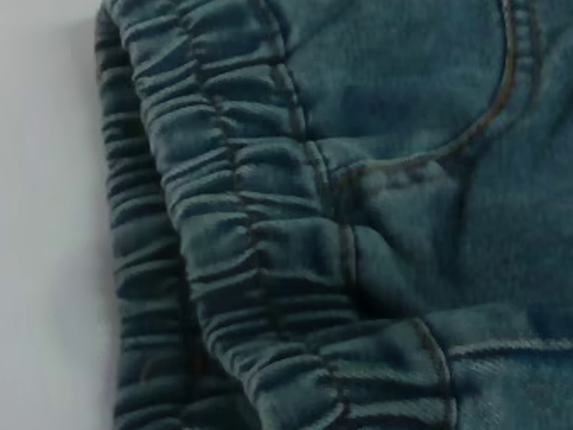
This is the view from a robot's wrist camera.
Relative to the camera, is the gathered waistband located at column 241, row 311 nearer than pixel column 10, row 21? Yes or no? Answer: Yes.
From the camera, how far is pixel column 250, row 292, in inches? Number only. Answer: 12.1
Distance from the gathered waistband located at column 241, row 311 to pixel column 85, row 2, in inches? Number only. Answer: 5.6
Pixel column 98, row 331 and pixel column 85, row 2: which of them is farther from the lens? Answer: pixel column 85, row 2
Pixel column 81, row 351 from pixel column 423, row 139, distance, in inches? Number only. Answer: 5.4
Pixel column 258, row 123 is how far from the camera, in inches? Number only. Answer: 13.4
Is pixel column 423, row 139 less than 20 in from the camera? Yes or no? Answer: Yes.
